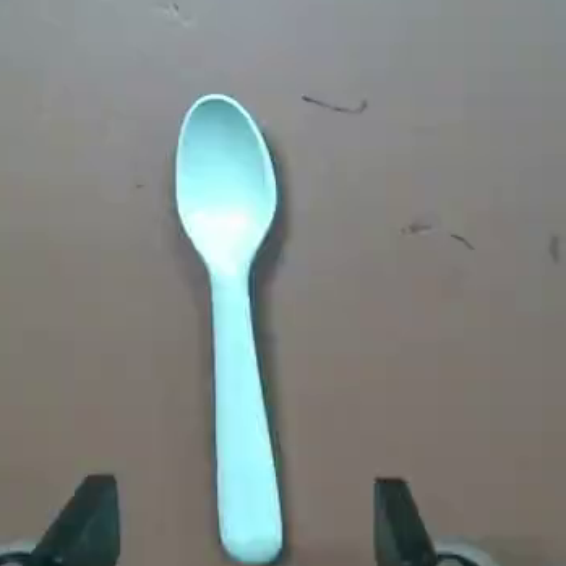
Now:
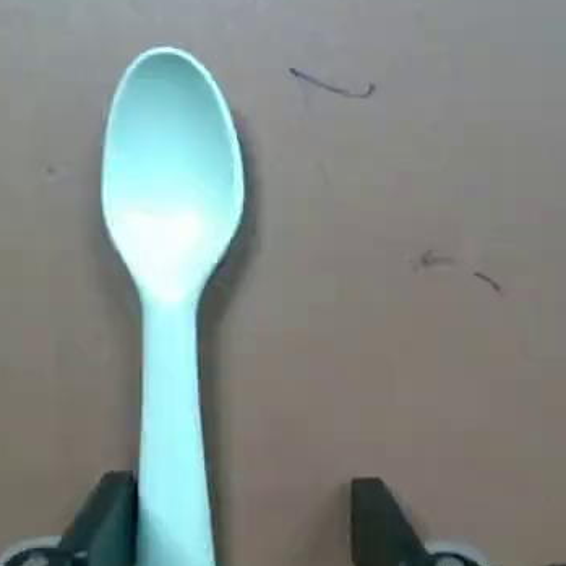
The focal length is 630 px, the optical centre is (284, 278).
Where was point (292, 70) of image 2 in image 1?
[304, 97]
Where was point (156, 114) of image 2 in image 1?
[209, 142]
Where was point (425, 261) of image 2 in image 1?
[412, 230]
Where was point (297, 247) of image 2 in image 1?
[319, 228]
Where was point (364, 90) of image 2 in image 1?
[358, 106]
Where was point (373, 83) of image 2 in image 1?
[365, 99]
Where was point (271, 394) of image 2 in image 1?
[310, 337]
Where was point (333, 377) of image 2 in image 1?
[353, 320]
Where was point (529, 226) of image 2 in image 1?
[490, 197]
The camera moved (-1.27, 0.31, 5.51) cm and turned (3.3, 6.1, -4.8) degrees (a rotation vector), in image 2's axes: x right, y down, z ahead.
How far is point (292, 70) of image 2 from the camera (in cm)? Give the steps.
Same point in image 1: (304, 97)
Lens distortion: small
Without the rotation = (304, 97) rotated by (-3.3, -6.1, 4.8) degrees = (250, 135)
Parallax in y = 135 - 70 = 65 px
Pixels from centre = 135 - 278 = -143 px
Depth = (focal length × move down - pixels from centre × move ahead) / parallax = (630 × 0.31 - (-143) × 5.51) / 65 = (195.3 - (-787.93)) / 65 = 983.23 / 65 = 15.1 cm
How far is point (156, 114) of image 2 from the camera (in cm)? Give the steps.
Same point in image 1: (209, 142)
Lens distortion: small
Without the rotation = (209, 142) rotated by (-3.3, -6.1, 4.8) degrees = (151, 169)
Parallax in y = 169 - 114 = 55 px
Pixels from centre = 169 - 278 = -109 px
Depth = (focal length × move down - pixels from centre × move ahead) / parallax = (630 × 0.31 - (-109) × 5.51) / 55 = (195.3 - (-600.59)) / 55 = 795.89 / 55 = 14.5 cm
